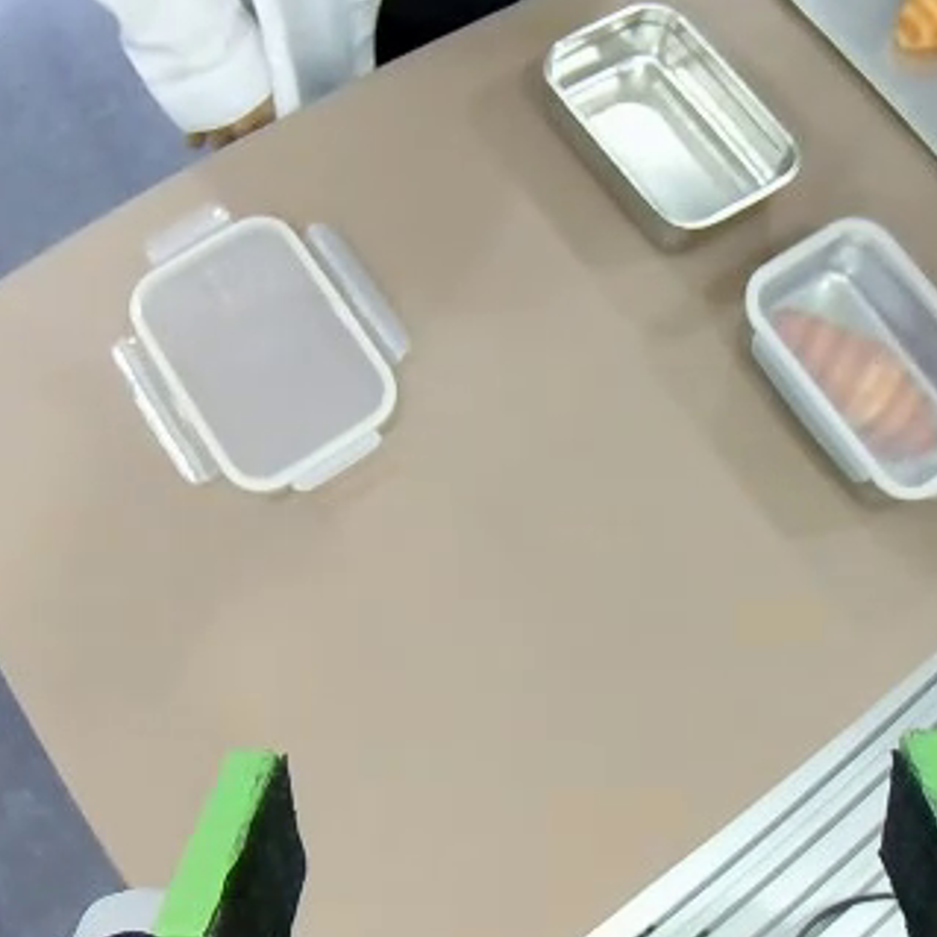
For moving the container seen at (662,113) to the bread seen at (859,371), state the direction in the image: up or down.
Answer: Down.
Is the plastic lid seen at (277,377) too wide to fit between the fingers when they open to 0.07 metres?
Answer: Yes.
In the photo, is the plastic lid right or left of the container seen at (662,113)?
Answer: Left.
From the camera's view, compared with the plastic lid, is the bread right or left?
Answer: Right.
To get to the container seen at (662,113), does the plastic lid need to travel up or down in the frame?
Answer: Up.
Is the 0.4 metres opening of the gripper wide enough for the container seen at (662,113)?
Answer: Yes.
